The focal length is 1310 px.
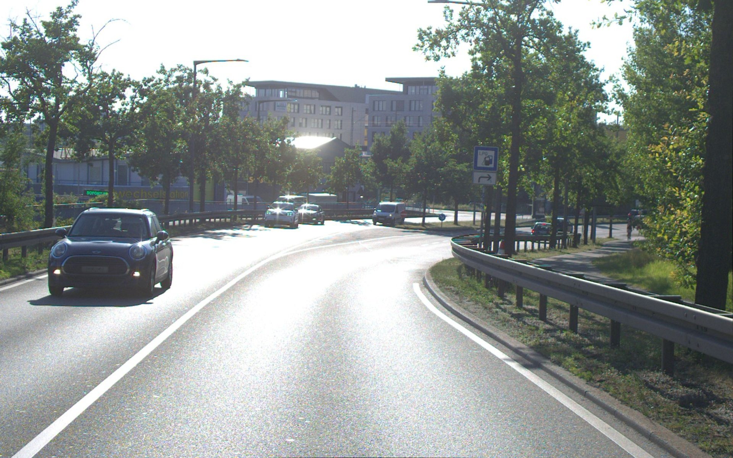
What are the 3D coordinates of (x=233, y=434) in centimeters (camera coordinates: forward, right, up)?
(889, -89, -142)

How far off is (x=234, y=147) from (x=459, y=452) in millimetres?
64760

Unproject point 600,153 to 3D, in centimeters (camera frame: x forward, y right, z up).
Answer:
(5843, 1056, 315)

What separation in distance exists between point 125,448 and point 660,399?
4.12 meters

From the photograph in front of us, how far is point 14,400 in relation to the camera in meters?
10.3

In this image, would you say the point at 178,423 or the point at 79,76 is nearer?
the point at 178,423

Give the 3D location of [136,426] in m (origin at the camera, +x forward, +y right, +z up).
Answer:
(9.06, -1.58, -1.39)

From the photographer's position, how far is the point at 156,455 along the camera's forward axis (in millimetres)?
8132

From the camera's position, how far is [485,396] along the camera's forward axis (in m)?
10.7

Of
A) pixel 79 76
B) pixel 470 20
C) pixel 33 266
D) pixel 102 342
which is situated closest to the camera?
pixel 102 342

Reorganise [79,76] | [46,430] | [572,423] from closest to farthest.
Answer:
[46,430] → [572,423] → [79,76]

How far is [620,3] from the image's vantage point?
12488 millimetres

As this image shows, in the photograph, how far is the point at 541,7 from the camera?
2407cm

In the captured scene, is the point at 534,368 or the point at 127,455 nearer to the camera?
the point at 127,455

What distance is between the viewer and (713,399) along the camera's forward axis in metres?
10.3

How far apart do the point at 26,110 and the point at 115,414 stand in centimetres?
2738

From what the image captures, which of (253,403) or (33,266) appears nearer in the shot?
(253,403)

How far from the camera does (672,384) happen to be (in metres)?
11.0

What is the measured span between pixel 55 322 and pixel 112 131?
31071 mm

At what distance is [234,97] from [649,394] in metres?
64.7

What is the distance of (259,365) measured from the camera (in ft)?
41.5

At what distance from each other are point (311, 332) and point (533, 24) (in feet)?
33.5

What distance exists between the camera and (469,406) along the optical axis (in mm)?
10116
